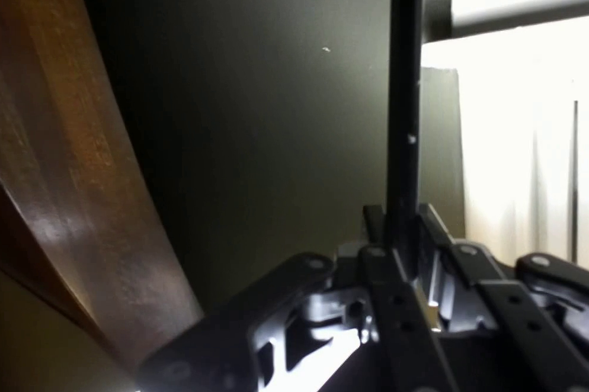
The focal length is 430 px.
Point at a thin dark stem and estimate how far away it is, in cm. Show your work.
Location: (405, 105)
Edge pixels: (388, 107), (420, 107)
Apparent span = 420 − 388 = 32 px
Actual span ≈ 1.1 cm
Depth = focal length × actual span / apparent span = 430 × 1.1 / 32 = 14.8 cm
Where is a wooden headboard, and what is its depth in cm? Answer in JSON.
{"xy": [84, 164], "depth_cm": 34.2}
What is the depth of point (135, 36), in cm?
68.4
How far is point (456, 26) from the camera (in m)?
0.36
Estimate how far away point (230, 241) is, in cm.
71.4
